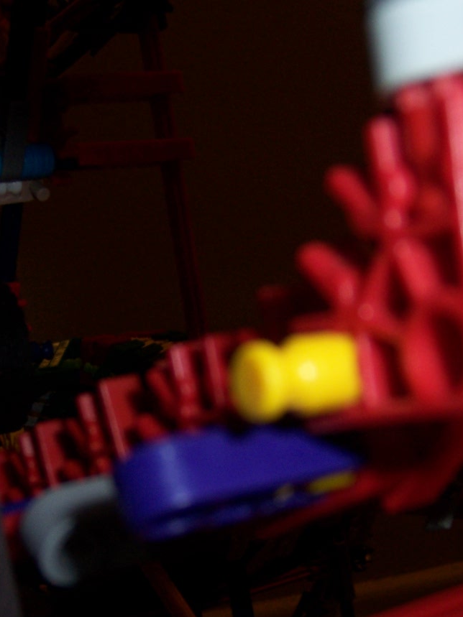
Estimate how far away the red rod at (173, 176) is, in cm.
29.8
